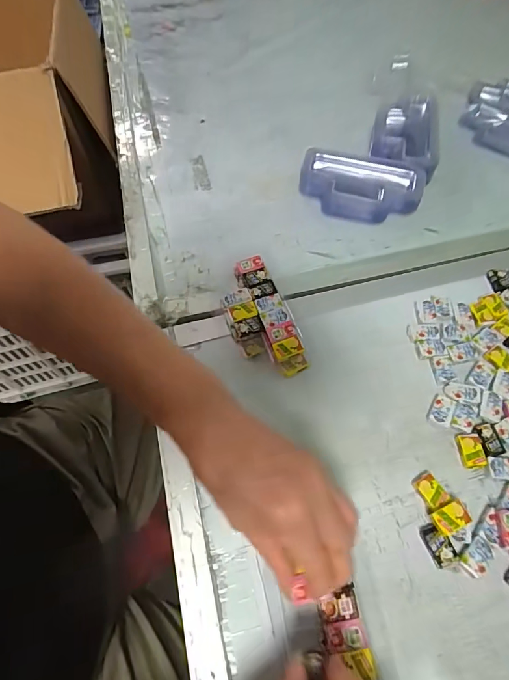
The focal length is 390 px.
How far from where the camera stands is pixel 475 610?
0.27 metres

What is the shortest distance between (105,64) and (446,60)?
0.70 m

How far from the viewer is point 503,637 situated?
265 millimetres

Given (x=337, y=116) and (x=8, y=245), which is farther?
(x=337, y=116)

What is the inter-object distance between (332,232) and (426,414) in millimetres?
227

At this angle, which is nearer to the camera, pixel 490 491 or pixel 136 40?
pixel 490 491

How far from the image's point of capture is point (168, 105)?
59.2 cm

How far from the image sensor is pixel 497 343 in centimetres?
36.8

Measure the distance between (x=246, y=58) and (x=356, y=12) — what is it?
1.095 ft

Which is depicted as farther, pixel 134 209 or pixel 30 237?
pixel 134 209

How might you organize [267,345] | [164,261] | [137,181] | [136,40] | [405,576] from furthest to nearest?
[136,40] → [137,181] → [164,261] → [267,345] → [405,576]

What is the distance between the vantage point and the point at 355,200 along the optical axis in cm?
44.7

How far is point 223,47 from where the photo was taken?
2.257 ft

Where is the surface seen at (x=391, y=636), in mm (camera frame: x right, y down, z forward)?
(93, 202, 265)

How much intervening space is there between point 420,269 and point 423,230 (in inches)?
2.26

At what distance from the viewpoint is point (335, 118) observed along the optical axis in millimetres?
612

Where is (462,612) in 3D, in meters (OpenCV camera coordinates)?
(0.145, 0.189, 0.271)

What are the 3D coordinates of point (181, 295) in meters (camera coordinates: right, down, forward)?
(-0.078, -0.047, 0.414)

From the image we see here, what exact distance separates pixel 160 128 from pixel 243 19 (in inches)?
14.57

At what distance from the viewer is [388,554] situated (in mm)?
291

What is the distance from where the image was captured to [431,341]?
36.9 centimetres

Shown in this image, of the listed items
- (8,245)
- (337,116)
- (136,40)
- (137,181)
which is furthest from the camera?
(136,40)

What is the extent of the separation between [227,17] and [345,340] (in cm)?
73.1
